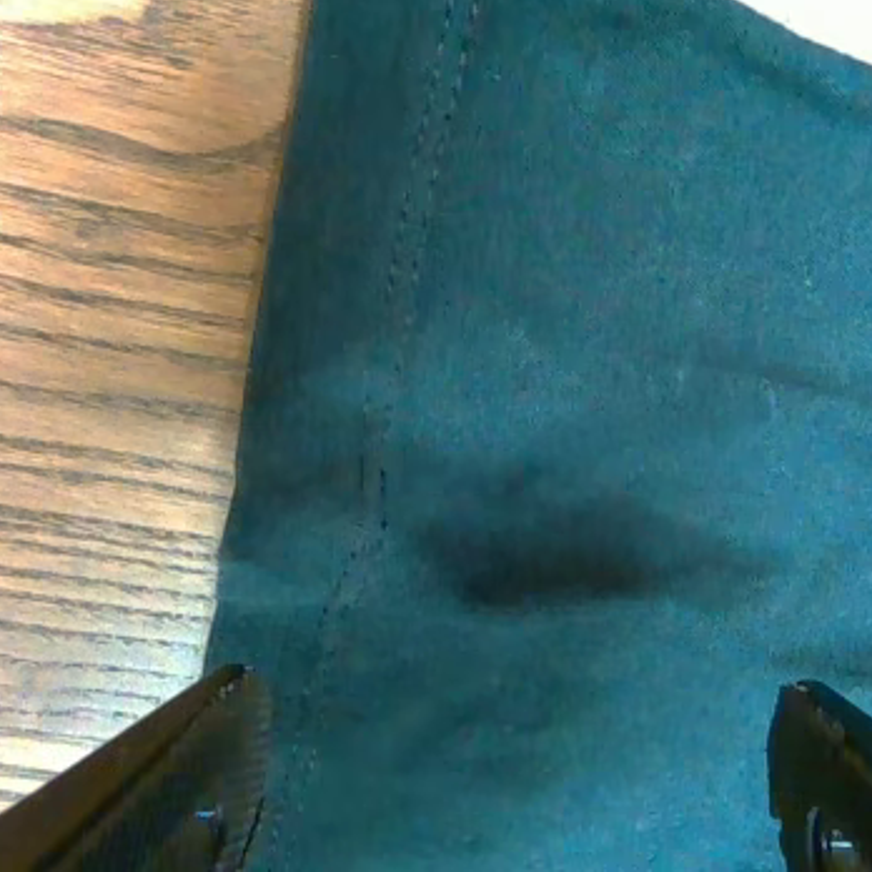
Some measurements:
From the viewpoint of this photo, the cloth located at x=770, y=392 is five inches away.
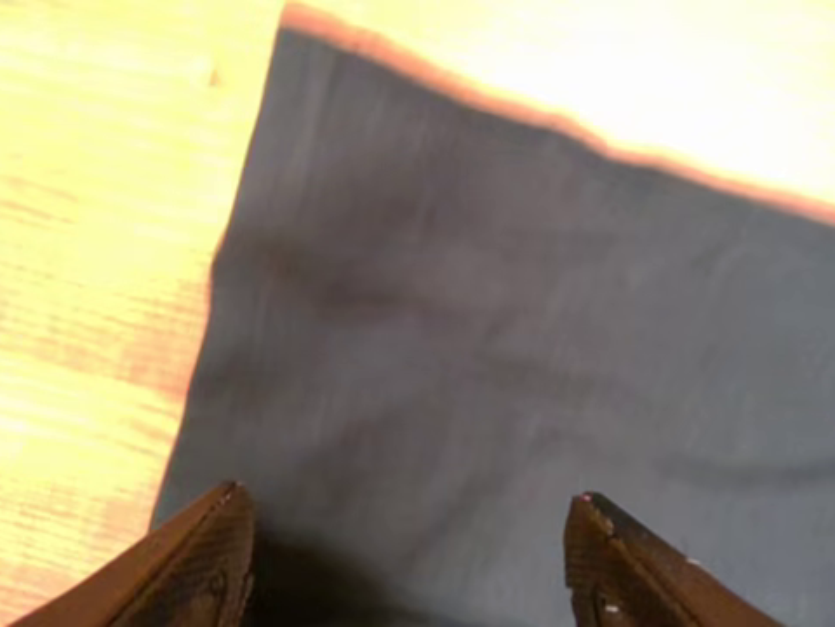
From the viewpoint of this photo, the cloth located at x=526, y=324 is eight inches away.
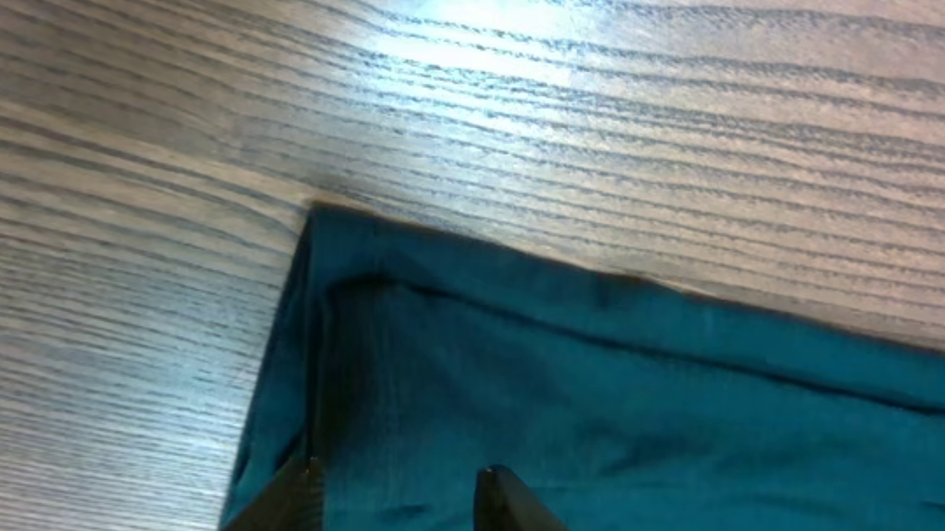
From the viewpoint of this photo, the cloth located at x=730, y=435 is eight inches away.
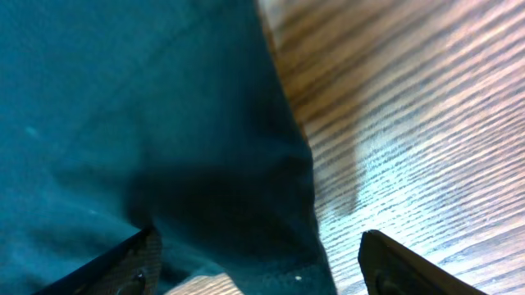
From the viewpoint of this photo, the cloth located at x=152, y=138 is four inches away.
